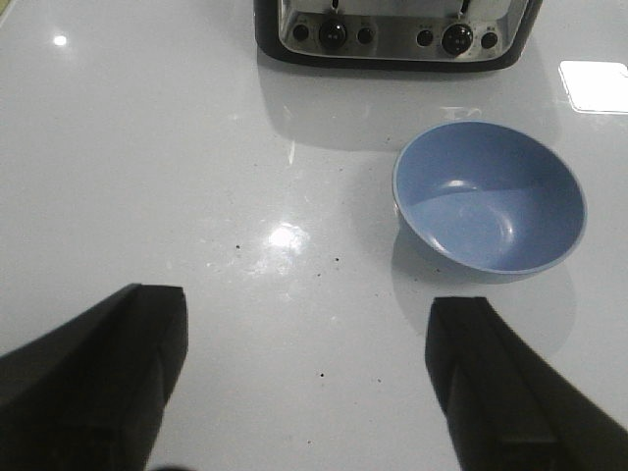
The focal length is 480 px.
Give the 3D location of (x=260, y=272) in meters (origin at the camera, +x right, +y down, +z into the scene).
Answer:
(-0.041, 0.044, 0.365)

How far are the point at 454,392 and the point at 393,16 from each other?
41.2cm

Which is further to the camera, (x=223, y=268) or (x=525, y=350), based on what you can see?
(x=223, y=268)

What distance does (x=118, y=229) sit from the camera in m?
0.383

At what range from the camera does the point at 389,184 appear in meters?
0.416

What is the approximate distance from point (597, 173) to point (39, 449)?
46.7 centimetres

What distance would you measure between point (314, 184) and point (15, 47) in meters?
0.354

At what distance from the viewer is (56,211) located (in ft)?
1.283

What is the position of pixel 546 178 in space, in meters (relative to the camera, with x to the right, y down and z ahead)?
(0.177, -0.027, 0.372)

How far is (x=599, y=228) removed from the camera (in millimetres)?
397

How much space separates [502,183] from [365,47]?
18.0cm

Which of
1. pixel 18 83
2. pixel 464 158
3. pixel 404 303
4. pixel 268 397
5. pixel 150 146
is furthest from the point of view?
pixel 18 83

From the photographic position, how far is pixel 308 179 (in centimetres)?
41.6

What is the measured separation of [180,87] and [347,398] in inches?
12.97

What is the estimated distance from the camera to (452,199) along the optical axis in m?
0.402

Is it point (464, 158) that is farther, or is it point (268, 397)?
point (464, 158)

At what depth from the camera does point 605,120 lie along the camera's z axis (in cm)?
46.5

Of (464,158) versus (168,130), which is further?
(168,130)

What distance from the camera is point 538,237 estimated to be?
36.1 cm

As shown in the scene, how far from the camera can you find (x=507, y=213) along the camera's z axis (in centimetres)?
39.3

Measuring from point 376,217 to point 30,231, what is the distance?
0.274 meters

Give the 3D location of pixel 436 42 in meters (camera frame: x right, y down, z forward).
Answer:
(0.113, -0.160, 0.453)

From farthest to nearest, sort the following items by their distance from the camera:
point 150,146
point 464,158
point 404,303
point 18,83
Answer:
point 18,83, point 150,146, point 464,158, point 404,303
